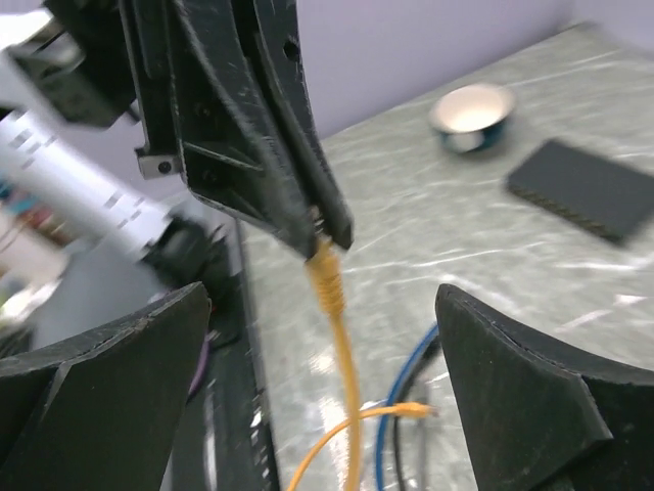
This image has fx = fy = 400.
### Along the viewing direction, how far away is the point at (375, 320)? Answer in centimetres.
50.5 cm

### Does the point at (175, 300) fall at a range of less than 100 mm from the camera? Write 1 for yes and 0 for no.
0

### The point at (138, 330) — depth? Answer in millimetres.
98 mm

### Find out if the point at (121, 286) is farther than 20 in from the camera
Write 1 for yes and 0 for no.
1

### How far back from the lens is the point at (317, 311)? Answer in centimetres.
54.1 cm

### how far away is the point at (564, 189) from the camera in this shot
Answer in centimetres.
50.3 cm

